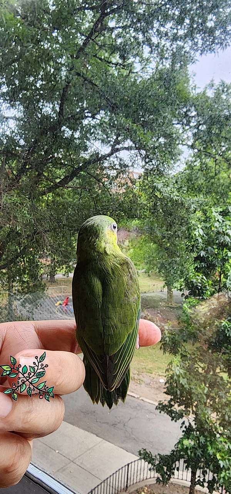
Prompt: I want to know how far the green parrotlet @ column 105, row 310 is from the camera. Measure in cm. No need to be exact.
Response: 25 centimeters

Prompt: Please tell me the depth of pixel column 22, row 340 as seen from the camera. Measure in cm. No need to be exact.
Response: 31 centimeters

Prompt: distance from camera to pixel column 99, row 295, in cm? No need to be exact.
Response: 25 centimeters

